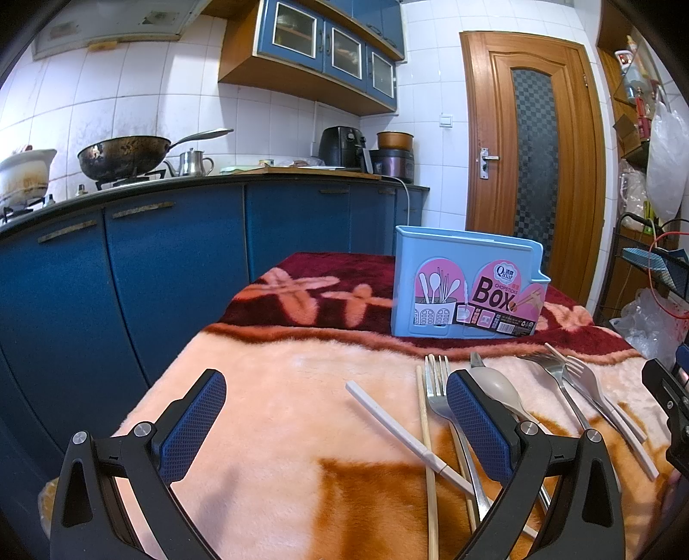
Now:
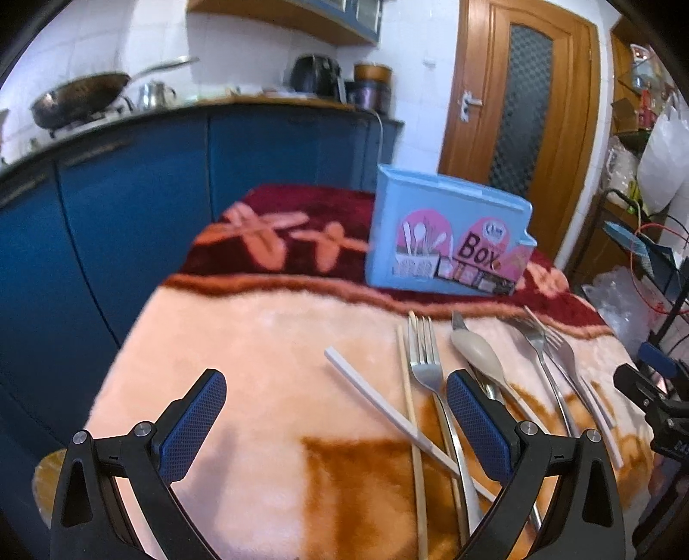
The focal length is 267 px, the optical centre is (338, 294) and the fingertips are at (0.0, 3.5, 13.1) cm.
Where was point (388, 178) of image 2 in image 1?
[402, 234]
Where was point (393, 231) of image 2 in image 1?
[411, 283]
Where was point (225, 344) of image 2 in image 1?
[256, 380]
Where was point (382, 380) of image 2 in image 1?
[400, 412]
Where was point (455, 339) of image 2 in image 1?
[472, 375]
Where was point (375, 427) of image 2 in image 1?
[391, 452]
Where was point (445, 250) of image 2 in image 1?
[461, 297]
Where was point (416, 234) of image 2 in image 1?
[432, 283]
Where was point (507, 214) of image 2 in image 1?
[516, 254]
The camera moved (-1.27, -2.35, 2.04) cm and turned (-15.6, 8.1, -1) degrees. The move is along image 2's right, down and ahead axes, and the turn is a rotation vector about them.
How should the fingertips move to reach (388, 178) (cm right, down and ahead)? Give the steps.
Same point in image 1: (402, 234)
Lens distortion: too large to triangulate
Depth ≈ 20.3 cm
Right of the camera ≈ 4.1 cm
Down from the camera ≈ -9.6 cm
From the fingertips = (right, down, depth) - fingertips = (4.1, -9.6, 20.3) - (0.0, 3.5, 13.1) = (4.1, -13.1, 7.2) cm
Between the fingers? no
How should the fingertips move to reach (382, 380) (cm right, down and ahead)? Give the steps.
Same point in image 1: (400, 412)
Lens distortion: too large to triangulate
Depth ≈ 17.0 cm
Right of the camera ≈ 2.9 cm
Down from the camera ≈ 5.7 cm
From the fingertips = (right, down, depth) - fingertips = (2.9, 5.7, 17.0) - (0.0, 3.5, 13.1) = (2.9, 2.2, 3.9) cm
Between the fingers? no
